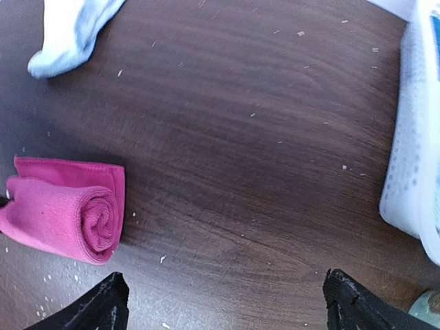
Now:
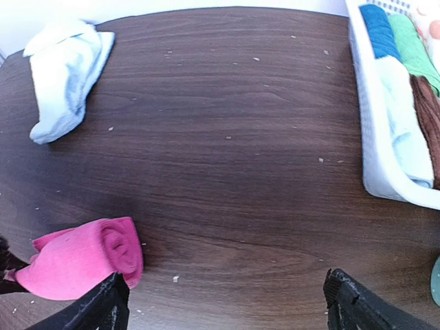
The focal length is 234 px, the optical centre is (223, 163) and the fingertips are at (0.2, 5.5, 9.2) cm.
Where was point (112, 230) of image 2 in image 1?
[101, 200]
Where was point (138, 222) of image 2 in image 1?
[131, 188]
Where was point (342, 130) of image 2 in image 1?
[372, 141]
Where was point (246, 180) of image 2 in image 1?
[261, 169]
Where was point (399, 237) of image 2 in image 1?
[393, 267]
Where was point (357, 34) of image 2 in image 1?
[424, 48]
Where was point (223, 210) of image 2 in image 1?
[229, 196]
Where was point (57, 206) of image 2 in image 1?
[45, 151]
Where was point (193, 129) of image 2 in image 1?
[214, 95]
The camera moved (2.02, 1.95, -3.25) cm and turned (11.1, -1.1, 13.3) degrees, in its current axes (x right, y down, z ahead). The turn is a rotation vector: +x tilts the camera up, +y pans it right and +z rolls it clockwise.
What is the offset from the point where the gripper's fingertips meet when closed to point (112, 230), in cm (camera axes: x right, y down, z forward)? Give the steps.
Match in image 1: (101, 200)
Lens distortion: significant, but it mostly cancels in the depth
Without the rotation = (101, 200) rotated by (-11.1, 1.1, -13.3) degrees = (117, 276)
Disparity in y = 276 - 230 = 46 px
Pixels from centre = 276 - 163 = 113 px
Depth = (focal length * move down - pixels from centre * move ahead) / disparity = (234 * 1.95 - 113 * (-3.25)) / 46 = (456.3 - (-367.25)) / 46 = 823.55 / 46 = 17.9 cm
Right of the camera ≈ -9.5 cm
Down from the camera ≈ 5.7 cm
Offset = (right, down, depth) - fingertips = (-9.5, 5.7, 17.9) - (0.2, 5.5, 9.2) = (-9.7, 0.2, 8.7) cm
Between the fingers? no
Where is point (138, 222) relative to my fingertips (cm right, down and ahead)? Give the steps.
Match in image 1: (131, 188)
Lens distortion: small
Without the rotation = (131, 188) rotated by (-11.1, 1.1, -13.3) degrees = (146, 256)
Disparity in y = 256 - 222 = 34 px
Pixels from centre = 256 - 163 = 93 px
Depth = (focal length * move down - pixels from centre * move ahead) / disparity = (234 * 1.95 - 93 * (-3.25)) / 34 = (456.3 - (-302.25)) / 34 = 758.55 / 34 = 22.3 cm
Right of the camera ≈ -8.7 cm
Down from the camera ≈ 6.0 cm
Offset = (right, down, depth) - fingertips = (-8.7, 6.0, 22.3) - (0.2, 5.5, 9.2) = (-8.9, 0.5, 13.1) cm
Between the fingers? no
